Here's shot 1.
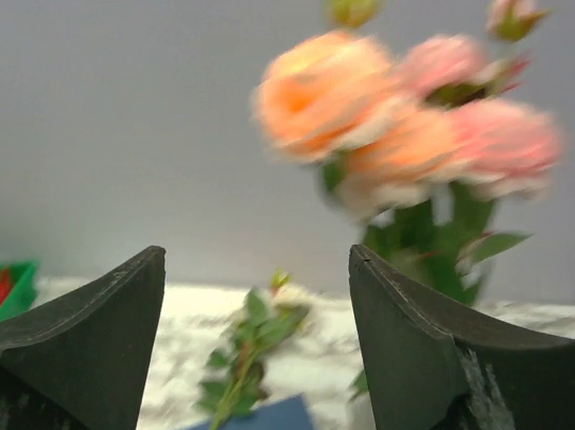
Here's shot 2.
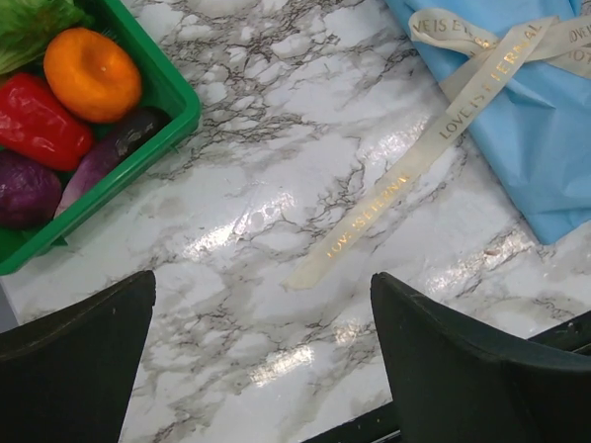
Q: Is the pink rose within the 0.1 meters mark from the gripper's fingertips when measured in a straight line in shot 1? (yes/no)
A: No.
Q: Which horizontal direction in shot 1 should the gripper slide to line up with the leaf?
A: Right.
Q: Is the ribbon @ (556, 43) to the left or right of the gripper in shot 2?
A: Right.
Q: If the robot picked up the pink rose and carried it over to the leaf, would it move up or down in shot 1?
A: Down.
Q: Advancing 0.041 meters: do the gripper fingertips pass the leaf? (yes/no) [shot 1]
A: No.
